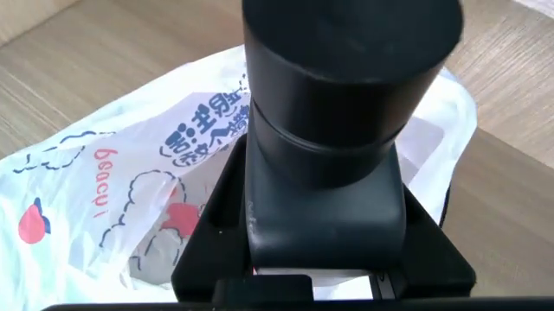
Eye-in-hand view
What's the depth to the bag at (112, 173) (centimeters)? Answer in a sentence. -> The bag at (112, 173) appears at a camera distance of 25.0 cm.
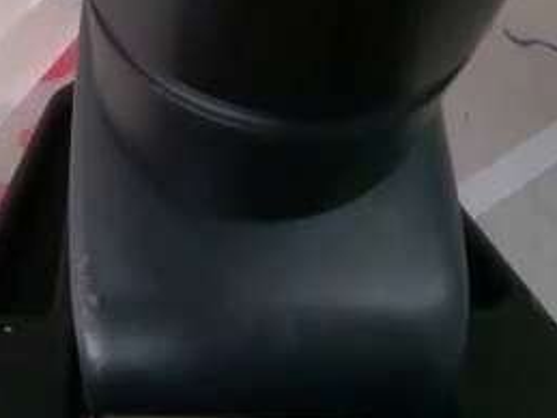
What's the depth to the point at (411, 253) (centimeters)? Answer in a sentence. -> The point at (411, 253) appears at a camera distance of 7.4 cm.
